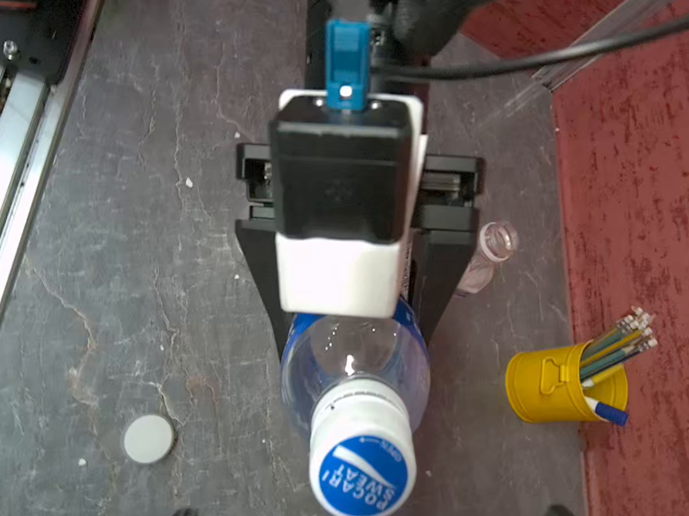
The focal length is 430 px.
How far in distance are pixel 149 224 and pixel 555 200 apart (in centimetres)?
64.8

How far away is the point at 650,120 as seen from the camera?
26.47 inches

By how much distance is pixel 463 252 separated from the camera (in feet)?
0.556

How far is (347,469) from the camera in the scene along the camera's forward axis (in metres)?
0.113

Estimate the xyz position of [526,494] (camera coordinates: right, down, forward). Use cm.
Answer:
(24.1, 29.3, 53.7)

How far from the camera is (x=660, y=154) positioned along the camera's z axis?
0.642 m

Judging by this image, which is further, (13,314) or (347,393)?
(13,314)

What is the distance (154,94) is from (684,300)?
2.298 feet

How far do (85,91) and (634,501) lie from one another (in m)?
0.807

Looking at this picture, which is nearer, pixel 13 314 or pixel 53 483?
pixel 53 483

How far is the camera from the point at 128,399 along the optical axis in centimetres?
37.5

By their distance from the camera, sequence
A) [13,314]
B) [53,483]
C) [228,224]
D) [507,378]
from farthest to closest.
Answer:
[507,378] → [228,224] → [13,314] → [53,483]

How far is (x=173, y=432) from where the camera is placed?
381mm

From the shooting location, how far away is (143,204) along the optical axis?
430 millimetres

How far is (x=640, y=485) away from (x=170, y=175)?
698 mm

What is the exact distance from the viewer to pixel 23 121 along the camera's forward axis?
0.406 meters

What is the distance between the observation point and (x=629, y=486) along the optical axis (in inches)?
22.18

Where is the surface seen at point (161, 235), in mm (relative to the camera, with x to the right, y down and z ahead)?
(-176, -19, 429)

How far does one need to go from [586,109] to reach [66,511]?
919 mm

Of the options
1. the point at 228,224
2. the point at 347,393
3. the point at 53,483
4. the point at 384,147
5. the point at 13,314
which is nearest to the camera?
the point at 384,147

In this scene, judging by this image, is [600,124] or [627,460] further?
[600,124]

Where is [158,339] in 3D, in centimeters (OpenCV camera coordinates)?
(-17.0, 7.1, 40.0)

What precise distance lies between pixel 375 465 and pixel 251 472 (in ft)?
1.090
